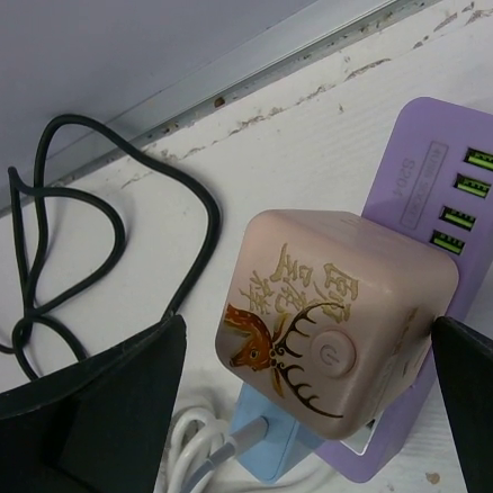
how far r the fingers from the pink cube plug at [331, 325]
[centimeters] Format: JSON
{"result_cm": 2.9}
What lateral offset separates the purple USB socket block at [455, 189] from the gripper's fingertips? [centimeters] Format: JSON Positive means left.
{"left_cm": -5.2}
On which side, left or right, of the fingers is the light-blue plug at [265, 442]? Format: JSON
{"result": "left"}
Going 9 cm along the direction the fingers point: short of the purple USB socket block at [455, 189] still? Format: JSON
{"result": false}
